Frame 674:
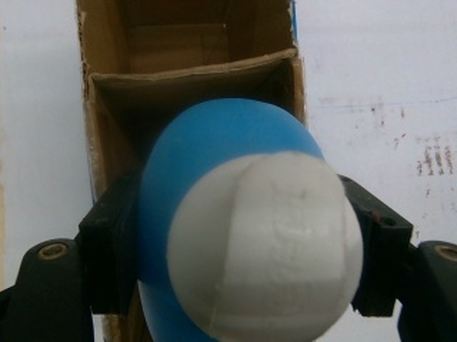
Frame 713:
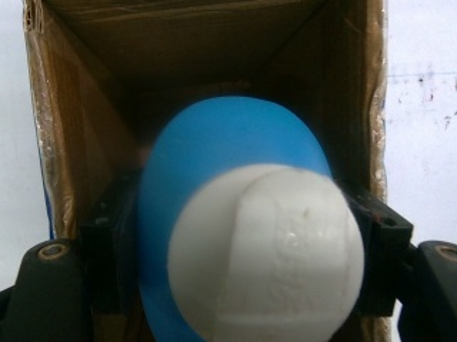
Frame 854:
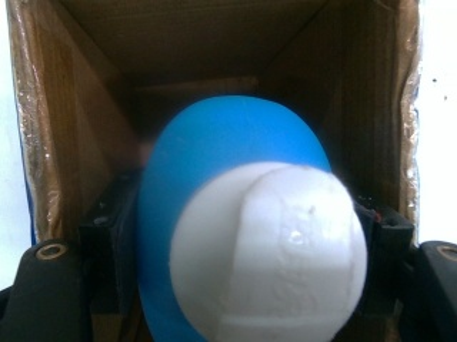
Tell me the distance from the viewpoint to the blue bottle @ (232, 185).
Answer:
6.3 cm
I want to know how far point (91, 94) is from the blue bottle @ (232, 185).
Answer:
8.3 cm
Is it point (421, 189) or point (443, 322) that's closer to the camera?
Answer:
point (443, 322)
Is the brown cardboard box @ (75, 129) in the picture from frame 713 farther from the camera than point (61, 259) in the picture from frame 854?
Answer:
yes
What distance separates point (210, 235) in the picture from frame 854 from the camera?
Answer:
6.1 cm
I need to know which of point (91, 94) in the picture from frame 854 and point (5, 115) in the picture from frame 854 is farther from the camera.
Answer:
point (5, 115) in the picture from frame 854
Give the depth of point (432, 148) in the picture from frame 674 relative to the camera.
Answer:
34.0 cm
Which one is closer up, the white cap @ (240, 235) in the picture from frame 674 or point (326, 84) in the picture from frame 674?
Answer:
the white cap @ (240, 235) in the picture from frame 674
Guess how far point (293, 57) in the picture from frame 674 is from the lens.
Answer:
14.9 cm
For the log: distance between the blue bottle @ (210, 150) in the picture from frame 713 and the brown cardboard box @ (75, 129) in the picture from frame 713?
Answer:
5.4 cm
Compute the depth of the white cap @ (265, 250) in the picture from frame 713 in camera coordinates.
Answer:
5.8 cm
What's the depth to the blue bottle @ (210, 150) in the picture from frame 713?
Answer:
7.5 cm
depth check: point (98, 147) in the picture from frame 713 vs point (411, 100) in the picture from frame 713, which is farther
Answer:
point (411, 100) in the picture from frame 713
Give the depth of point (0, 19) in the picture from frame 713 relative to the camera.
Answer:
23.2 cm
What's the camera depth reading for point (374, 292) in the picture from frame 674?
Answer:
8.0 cm
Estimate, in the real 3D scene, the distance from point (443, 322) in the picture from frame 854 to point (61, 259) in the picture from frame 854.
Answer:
7.3 cm
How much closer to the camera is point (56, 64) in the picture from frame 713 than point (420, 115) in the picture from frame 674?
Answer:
25.1 cm
